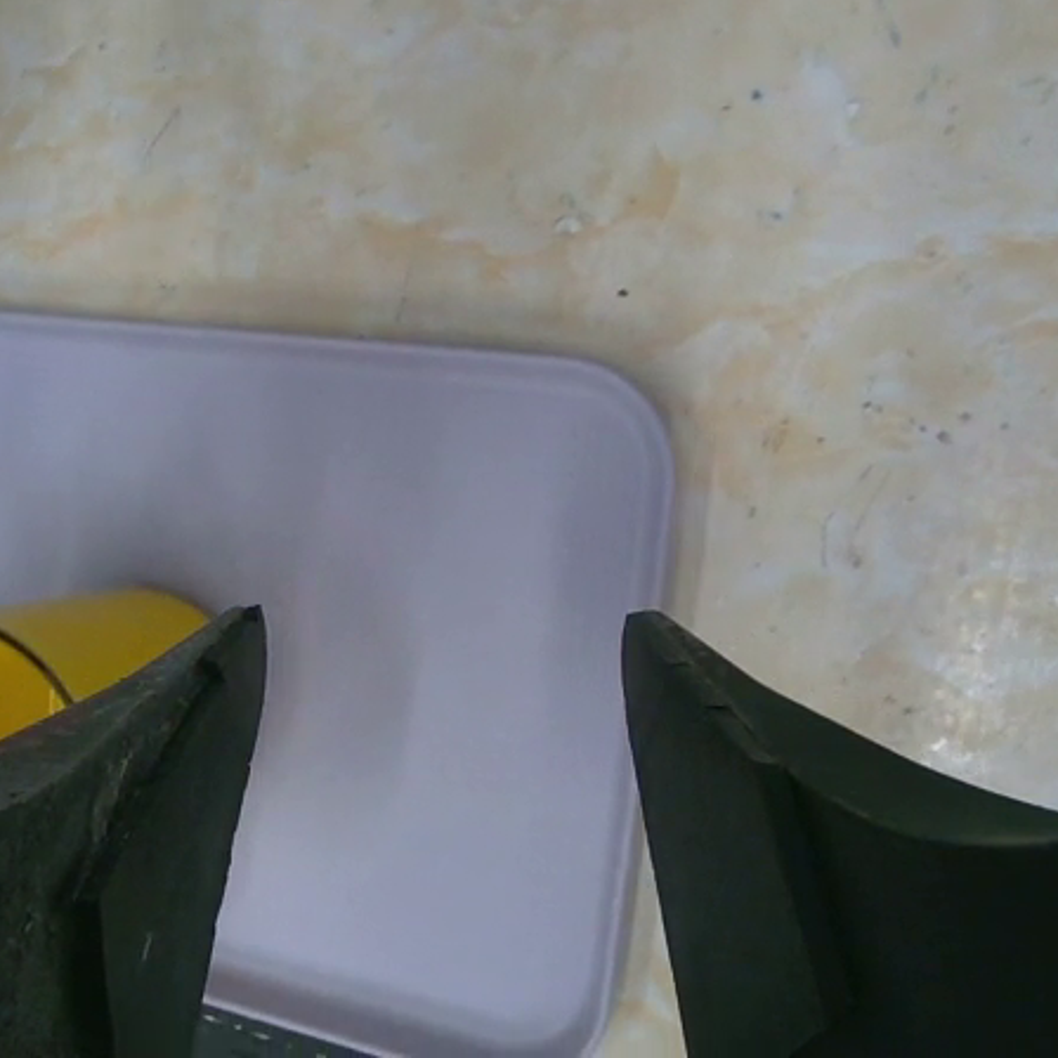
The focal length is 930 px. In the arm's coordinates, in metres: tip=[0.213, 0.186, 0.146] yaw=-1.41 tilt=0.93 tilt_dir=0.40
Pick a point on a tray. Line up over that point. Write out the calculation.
Tray: pixel (438, 516)
Where the gripper would land: (581, 575)
Gap right in the image: about -0.045 m
Gap up in the image: about 0.016 m
Image right, in the arm's axes = (cos(yaw), sin(yaw)) = (cos(-1.41), sin(-1.41)) = (0.160, -0.987)
Image up, in the arm's axes = (-sin(yaw), cos(yaw)) = (0.987, 0.160)
Move = gap right * image right + gap up * image up = -0.045 * (0.160, -0.987) + 0.016 * (0.987, 0.160) = (0.009, 0.047) m
Goal = tip + move = (0.213, 0.186) + (0.009, 0.047) = (0.222, 0.233) m
Distance to move = sqrt(0.009^2 + 0.047^2) = 0.048 m
Already lined up (within 0.02 m)? 0.048 >= 0.02, so no
